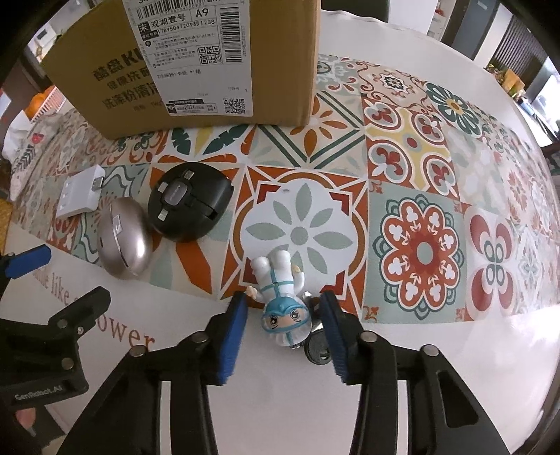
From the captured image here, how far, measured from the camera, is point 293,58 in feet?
0.300

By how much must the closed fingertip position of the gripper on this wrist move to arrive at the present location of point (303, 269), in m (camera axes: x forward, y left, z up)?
(0.002, -0.011, 0.019)

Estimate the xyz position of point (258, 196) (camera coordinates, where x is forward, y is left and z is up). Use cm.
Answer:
(14.5, 1.7, 3.1)

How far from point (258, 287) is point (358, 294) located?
6.3cm

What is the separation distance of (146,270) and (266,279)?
0.311 ft

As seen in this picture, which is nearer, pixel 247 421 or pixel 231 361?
pixel 231 361

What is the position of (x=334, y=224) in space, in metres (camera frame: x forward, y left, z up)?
(0.138, -0.033, 0.011)

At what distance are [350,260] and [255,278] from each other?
0.198 ft

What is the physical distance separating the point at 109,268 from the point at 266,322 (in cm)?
11.4

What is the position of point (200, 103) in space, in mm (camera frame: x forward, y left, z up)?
(132, 63, 105)

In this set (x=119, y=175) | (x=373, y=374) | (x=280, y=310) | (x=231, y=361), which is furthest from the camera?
(x=119, y=175)

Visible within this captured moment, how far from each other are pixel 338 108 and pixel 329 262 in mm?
138

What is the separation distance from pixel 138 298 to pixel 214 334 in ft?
0.311

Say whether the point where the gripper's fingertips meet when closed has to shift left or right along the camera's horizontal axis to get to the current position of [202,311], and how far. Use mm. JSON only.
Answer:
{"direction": "left", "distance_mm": 53}

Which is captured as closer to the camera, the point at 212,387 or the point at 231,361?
the point at 231,361

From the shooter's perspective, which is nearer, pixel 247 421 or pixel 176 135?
pixel 247 421

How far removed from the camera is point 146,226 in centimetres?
12.3

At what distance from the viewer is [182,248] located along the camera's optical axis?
13.8 cm

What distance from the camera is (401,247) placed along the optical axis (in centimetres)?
13.2

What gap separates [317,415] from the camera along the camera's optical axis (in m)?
0.107

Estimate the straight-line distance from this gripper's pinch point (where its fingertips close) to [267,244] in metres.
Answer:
0.037

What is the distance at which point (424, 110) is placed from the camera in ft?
0.539

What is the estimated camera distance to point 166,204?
0.118m

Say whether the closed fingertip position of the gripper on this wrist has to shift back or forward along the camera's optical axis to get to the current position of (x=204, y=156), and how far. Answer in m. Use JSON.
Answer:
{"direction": "forward", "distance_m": 0.027}

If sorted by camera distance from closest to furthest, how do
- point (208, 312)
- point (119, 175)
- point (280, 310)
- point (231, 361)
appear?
1. point (231, 361)
2. point (280, 310)
3. point (208, 312)
4. point (119, 175)

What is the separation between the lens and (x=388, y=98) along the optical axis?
0.168 m

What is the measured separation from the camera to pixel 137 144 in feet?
0.552
